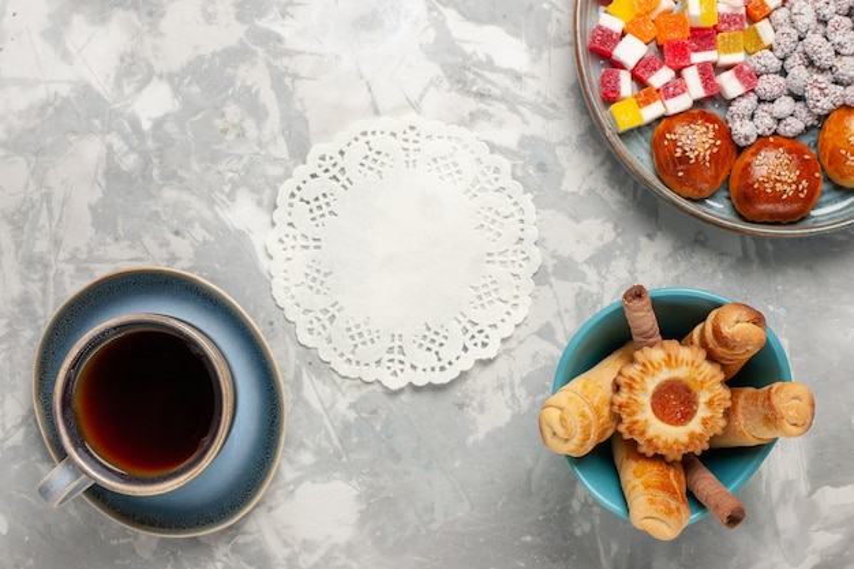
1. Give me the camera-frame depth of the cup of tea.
Estimated at 72cm.
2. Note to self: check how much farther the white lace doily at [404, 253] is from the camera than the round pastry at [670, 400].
I'd say 14cm.
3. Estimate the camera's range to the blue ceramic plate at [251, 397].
The blue ceramic plate at [251, 397] sits about 72cm away.
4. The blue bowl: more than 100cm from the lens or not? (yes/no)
no
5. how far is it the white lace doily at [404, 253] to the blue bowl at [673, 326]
Somewhere around 16cm.
